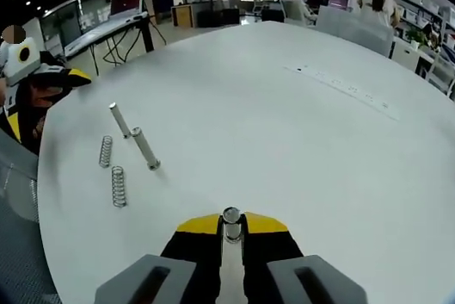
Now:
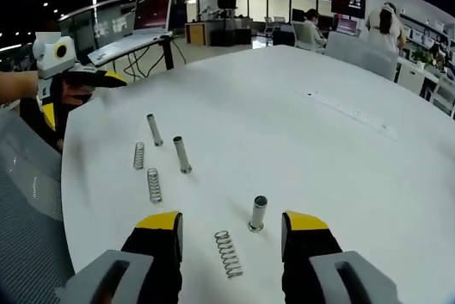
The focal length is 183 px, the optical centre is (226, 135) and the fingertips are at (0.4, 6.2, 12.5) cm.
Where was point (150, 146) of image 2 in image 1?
[119, 140]
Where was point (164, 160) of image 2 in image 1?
[132, 155]
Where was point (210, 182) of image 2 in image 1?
[180, 178]
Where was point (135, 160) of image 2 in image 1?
[101, 157]
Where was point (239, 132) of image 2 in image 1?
[218, 115]
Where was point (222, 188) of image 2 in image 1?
[194, 185]
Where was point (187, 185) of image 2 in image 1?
[155, 183]
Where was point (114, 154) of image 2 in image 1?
[84, 151]
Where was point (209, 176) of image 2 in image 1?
[180, 172]
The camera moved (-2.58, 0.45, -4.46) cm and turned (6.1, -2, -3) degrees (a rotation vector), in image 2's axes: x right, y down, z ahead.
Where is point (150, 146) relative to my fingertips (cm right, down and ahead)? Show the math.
In image 1: (119, 140)
Lens distortion: too large to triangulate
Depth ≈ 29.7 cm
Right of the camera ≈ -13.0 cm
Down from the camera ≈ 2.0 cm
From the fingertips = (right, down, depth) − fingertips = (-13.0, 2.0, 29.7) − (0.4, 6.2, 12.5) = (-13.4, -4.2, 17.2) cm
Between the fingers? no
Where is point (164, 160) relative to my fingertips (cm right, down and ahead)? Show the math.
In image 1: (132, 155)
Lens distortion: too large to triangulate
Depth ≈ 26.8 cm
Right of the camera ≈ -9.5 cm
Down from the camera ≈ 3.9 cm
From the fingertips = (right, down, depth) − fingertips = (-9.5, 3.9, 26.8) − (0.4, 6.2, 12.5) = (-9.9, -2.3, 14.3) cm
Between the fingers? no
